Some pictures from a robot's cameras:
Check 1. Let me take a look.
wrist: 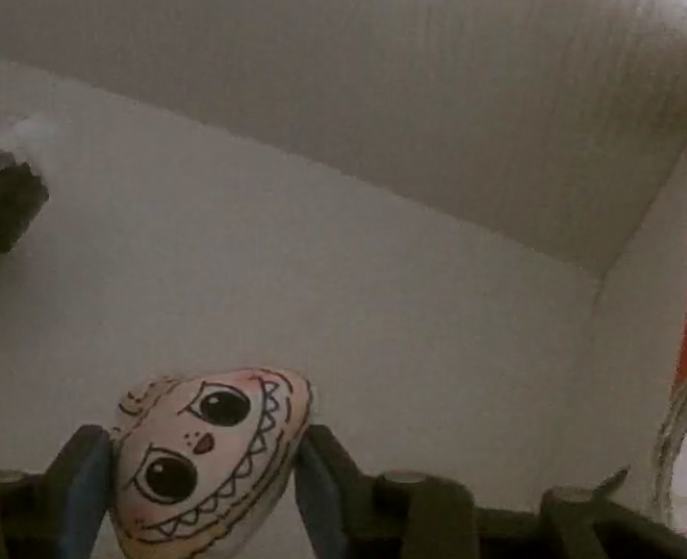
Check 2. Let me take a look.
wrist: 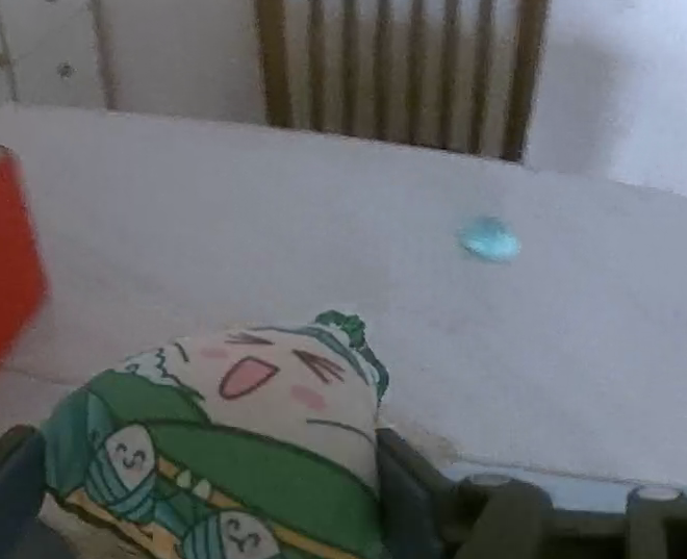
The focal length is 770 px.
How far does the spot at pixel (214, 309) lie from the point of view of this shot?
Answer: 18.2 inches
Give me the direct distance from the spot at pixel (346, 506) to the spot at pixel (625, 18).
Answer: 47.5 inches
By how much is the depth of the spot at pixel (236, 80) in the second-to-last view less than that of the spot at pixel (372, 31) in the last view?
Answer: 36.1 inches
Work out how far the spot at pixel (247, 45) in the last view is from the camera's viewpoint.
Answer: 50.3 inches
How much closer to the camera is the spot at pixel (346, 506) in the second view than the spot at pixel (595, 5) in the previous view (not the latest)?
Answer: 2.1 inches
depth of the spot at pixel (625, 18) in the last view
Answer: 45.0 inches
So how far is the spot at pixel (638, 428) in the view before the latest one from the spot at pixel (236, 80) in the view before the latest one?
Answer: 6.7 inches
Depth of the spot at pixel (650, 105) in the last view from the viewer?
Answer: 48.3 inches
